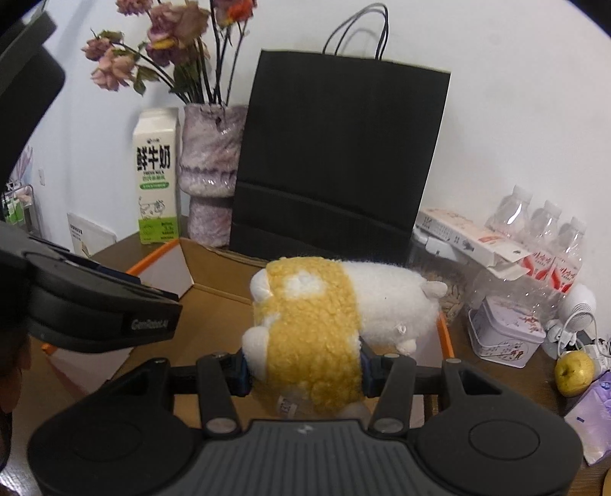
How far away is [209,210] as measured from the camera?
43.8cm

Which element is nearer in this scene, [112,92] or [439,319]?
[439,319]

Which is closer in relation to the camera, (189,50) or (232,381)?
(232,381)

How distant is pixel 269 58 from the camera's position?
295mm

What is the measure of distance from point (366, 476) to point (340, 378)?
6.0 cm

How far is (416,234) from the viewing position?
0.332 metres

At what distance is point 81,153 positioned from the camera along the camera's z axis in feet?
2.227

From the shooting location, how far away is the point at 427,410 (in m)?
0.221

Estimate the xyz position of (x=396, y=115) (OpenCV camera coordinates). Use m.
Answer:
(0.100, -0.179, 0.271)

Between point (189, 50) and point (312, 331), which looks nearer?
point (312, 331)

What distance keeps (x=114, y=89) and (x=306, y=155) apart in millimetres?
315

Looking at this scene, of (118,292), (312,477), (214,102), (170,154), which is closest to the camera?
(312,477)

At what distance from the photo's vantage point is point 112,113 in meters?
0.557

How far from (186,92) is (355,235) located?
1.125 ft

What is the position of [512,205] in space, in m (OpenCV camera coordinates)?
(0.305, -0.103, 0.331)

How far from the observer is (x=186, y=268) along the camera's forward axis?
0.348 metres

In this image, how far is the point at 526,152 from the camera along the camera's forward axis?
0.990 ft

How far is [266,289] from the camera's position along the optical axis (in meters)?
0.139

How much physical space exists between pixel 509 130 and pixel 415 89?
19.0 centimetres

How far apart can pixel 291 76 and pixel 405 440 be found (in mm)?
382

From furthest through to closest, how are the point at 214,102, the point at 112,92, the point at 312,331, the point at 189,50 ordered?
the point at 112,92, the point at 214,102, the point at 189,50, the point at 312,331

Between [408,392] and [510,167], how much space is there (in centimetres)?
42.7

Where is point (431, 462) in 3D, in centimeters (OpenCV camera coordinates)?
(2.4, 3.6, 4.2)
